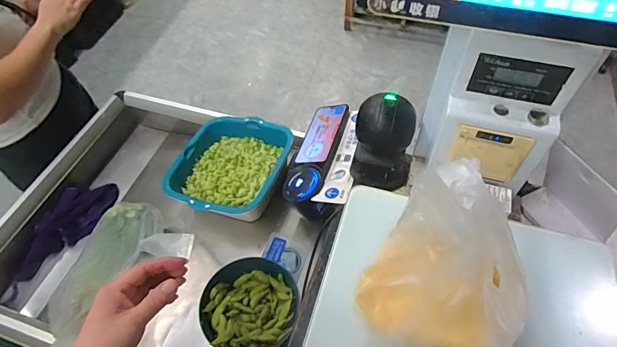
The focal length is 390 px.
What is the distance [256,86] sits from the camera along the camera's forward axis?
242.5 centimetres

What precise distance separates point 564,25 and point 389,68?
2.166 metres

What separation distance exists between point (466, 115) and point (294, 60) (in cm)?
209.8

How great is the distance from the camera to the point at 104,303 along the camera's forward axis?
15.22 inches

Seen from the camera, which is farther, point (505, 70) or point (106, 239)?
point (106, 239)

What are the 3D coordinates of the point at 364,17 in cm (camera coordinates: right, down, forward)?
(39.2, -109.3, 273.6)

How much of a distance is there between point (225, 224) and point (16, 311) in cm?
44.0

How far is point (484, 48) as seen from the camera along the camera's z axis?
45.7 cm

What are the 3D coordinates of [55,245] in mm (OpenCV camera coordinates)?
(-524, 150, 820)

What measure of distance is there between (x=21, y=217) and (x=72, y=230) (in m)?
0.093

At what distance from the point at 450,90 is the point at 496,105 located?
0.061 meters

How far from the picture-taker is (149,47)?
258.9 centimetres

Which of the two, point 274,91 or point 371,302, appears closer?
point 371,302

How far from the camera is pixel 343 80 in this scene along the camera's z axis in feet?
7.822

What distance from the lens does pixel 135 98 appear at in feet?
3.351

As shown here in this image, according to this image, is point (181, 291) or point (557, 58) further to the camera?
point (181, 291)

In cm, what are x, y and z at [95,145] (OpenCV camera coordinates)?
(-50.8, -6.8, 94.4)

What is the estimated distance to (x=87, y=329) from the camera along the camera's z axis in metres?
0.377

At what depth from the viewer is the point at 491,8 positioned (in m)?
0.389

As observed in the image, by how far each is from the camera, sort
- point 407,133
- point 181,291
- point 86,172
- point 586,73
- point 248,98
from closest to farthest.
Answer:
point 586,73 → point 407,133 → point 181,291 → point 86,172 → point 248,98

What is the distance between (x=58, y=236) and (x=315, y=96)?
164.2 cm

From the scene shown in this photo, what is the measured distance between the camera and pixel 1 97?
783mm

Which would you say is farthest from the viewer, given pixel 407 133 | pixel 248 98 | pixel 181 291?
pixel 248 98
